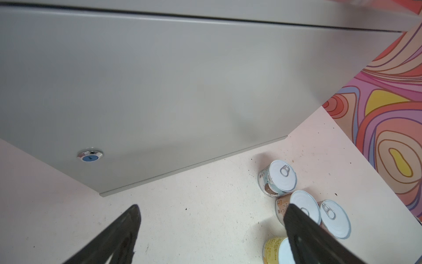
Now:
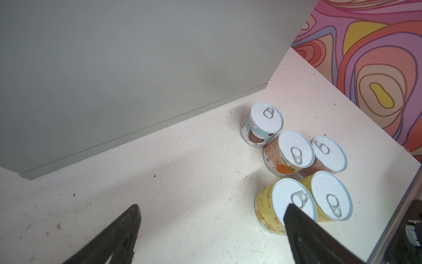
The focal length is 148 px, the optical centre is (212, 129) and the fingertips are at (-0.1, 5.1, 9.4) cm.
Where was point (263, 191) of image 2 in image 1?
[271, 241]
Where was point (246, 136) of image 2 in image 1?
[263, 186]
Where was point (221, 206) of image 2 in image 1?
[235, 246]
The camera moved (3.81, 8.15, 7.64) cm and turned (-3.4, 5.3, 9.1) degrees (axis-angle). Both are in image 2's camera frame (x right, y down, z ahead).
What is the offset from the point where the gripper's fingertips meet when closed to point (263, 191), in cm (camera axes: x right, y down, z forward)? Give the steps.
Match in image 1: (271, 241)
Lens distortion: small, but non-square pixels can throw off triangulation
Depth by eye ≈ 26.3 cm
Right of the camera ≈ 9.1 cm
Down from the camera ≈ 10.2 cm
Offset = (right, down, depth) − fingertips = (9.1, 10.2, 26.3) − (-0.1, 5.1, 9.4) = (9.2, 5.1, 16.9) cm
Between the fingers? no
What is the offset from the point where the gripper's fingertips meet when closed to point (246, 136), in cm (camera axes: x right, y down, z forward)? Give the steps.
Match in image 1: (263, 186)
Lens distortion: small, but non-square pixels can throw off triangulation
Depth by eye ≈ 33.2 cm
Right of the camera = (x − centre x) × depth / focal length = (246 − 212) × 33.2 / 148 = 7.6 cm
Down from the camera = (y − centre y) × depth / focal length = (136 − 129) × 33.2 / 148 = 1.6 cm
Offset = (right, down, depth) − fingertips = (7.6, 1.6, 33.2) − (-0.1, 5.1, 9.4) = (7.7, -3.5, 23.8) cm
Between the fingers? no
